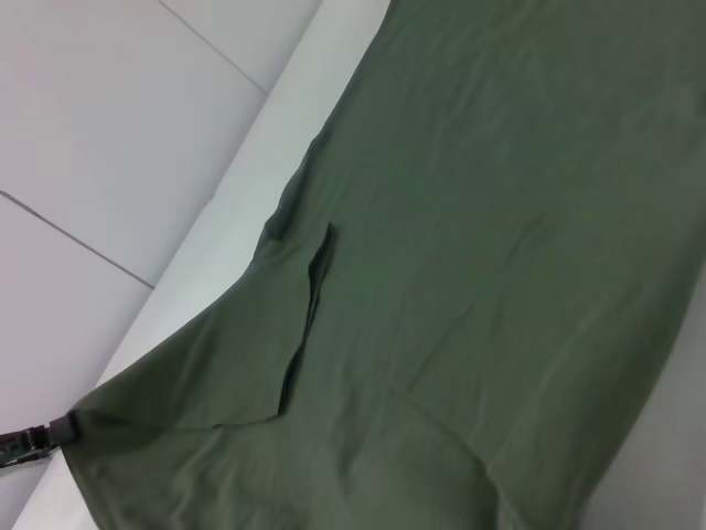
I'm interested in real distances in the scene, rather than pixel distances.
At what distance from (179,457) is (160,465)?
0.067 feet

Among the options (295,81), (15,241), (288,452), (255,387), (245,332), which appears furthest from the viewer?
(295,81)

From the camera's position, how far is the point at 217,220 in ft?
2.980

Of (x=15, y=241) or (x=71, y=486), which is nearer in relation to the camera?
(x=71, y=486)

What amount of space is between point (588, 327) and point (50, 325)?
2.636 ft

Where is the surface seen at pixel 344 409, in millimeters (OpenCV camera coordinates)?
(-8, 83, 394)

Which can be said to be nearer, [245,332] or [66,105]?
[245,332]

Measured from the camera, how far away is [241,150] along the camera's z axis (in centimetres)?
103.7

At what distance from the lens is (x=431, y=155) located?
0.501 meters

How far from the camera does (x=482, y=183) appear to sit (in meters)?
0.424

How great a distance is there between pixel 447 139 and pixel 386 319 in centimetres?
15.8

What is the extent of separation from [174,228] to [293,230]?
1.464 feet

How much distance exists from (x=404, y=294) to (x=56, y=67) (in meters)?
0.749

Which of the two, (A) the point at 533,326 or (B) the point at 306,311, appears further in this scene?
(B) the point at 306,311

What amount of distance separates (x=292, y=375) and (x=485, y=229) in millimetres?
176

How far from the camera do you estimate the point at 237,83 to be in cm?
110.4

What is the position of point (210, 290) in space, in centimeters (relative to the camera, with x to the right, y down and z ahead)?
(-16.8, 2.6, 75.5)

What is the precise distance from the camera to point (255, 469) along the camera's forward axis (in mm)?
441

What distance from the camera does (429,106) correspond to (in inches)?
21.96

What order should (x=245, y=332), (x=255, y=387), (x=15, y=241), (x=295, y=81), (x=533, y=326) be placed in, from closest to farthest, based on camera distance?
(x=533, y=326) → (x=255, y=387) → (x=245, y=332) → (x=15, y=241) → (x=295, y=81)

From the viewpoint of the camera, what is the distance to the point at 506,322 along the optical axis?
331 mm

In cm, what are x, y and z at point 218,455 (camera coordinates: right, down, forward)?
(-10.1, 13.6, 48.6)

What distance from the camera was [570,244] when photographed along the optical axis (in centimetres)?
32.8
